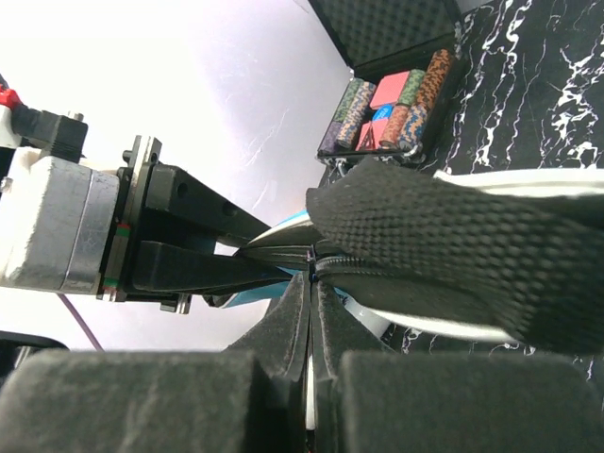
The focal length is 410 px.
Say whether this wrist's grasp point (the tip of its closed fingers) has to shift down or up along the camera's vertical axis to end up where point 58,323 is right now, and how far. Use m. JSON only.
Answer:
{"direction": "down", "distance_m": 0.145}

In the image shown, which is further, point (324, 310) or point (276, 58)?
point (276, 58)

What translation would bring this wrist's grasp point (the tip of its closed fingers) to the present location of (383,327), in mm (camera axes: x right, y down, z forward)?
(108, 117, 404)

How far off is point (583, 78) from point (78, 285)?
22.75 inches

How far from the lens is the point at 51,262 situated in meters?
0.126

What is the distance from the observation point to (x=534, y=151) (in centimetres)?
49.5

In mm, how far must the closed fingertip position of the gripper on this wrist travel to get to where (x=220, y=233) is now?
84

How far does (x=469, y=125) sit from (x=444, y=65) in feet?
0.391

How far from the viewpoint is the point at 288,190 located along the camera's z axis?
923mm

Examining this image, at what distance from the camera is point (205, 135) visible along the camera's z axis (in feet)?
2.695

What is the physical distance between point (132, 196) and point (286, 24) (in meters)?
0.825

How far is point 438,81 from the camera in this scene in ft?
2.129

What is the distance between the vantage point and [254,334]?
91mm

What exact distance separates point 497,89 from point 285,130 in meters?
0.456

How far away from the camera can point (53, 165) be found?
127 millimetres

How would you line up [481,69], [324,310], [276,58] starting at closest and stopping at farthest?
[324,310]
[481,69]
[276,58]

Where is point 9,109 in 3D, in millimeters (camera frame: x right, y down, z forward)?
(-92, -37, 132)

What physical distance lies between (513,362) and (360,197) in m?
0.076

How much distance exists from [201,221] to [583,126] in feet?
1.524

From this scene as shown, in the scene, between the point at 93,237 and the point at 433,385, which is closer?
the point at 433,385

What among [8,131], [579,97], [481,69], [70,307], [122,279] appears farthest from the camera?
[70,307]

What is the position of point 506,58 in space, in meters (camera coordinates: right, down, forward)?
(0.306, -0.251, 0.599)

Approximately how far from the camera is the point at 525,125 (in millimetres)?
521

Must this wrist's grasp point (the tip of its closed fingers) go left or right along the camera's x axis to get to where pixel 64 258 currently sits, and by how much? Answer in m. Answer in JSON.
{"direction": "left", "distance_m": 0.078}

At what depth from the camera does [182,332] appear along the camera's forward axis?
32.50 inches

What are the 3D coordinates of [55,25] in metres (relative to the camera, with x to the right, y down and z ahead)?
(-0.407, -0.331, 0.684)

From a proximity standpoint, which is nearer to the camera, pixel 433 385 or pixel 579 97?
pixel 433 385
